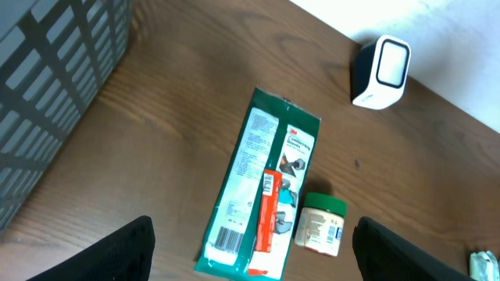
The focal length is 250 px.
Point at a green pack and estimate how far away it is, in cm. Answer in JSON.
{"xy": [278, 133], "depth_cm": 43.3}
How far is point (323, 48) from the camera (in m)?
0.524
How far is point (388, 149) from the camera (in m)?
0.535
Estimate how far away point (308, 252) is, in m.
0.424
